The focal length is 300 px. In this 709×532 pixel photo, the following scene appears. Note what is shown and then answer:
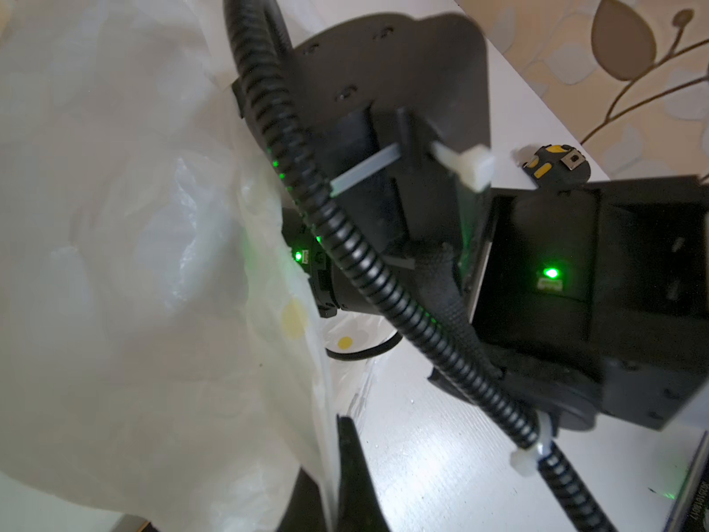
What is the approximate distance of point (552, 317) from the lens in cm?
10.0

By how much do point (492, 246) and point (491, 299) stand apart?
0.03m

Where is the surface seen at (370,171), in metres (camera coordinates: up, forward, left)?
(0.023, 0.079, -0.004)

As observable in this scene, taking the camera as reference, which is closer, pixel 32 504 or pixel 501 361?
pixel 501 361

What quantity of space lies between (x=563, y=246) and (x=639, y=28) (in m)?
0.51

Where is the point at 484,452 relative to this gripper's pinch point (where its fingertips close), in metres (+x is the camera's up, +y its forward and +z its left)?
(-0.113, 0.193, -0.127)

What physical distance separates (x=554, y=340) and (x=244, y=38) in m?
0.12

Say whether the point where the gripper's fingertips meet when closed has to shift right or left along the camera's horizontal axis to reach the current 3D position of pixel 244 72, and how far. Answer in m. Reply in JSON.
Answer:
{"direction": "left", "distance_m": 0.018}

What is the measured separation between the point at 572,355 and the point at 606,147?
1.847 feet

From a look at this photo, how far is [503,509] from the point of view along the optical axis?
0.911ft

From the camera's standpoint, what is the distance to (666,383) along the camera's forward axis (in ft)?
0.28

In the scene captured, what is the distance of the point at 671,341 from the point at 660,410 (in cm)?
2.9

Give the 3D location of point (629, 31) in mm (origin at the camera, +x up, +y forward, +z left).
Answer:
(294, 421, -366)

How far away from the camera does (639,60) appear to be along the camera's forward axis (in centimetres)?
42.8

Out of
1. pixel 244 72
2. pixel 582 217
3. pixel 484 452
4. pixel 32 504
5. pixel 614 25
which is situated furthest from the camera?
pixel 614 25

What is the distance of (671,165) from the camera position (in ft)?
1.50

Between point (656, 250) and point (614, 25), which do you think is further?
point (614, 25)

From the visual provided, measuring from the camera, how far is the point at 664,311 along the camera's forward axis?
89mm

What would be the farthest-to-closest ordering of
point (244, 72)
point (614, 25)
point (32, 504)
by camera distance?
point (614, 25) > point (32, 504) > point (244, 72)

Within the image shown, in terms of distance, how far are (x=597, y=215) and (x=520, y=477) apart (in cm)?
28.1

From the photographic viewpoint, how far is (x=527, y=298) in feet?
0.35

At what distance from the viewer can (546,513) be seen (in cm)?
28.8

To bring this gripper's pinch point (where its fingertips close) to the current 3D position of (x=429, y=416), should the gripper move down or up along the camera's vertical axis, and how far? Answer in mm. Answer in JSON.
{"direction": "down", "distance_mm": 80}

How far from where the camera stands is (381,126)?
0.231 ft

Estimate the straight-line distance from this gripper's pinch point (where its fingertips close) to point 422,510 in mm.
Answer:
227

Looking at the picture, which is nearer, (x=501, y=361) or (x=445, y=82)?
(x=445, y=82)

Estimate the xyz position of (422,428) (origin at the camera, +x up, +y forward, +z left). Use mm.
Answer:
(-139, 277, -61)
